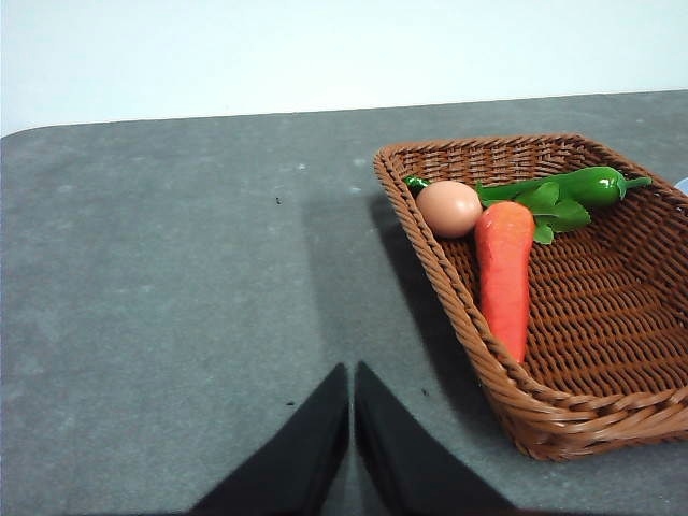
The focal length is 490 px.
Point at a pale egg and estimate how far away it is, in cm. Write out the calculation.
Pixel: (449, 208)
Opposite edges: (437, 182), (465, 234)
Span in the image = √((465 - 437)² + (234 - 182)²) = 59 px
Actual span ≈ 4.6 cm
Depth = focal length · actual span / span in the image = 490 · 4.6 / 59 = 38.2 cm
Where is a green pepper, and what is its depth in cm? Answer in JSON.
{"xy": [586, 186], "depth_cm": 36.2}
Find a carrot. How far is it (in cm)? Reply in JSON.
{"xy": [504, 274], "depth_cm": 29.3}
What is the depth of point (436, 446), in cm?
8.3
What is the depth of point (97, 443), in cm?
24.5
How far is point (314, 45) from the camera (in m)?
0.659
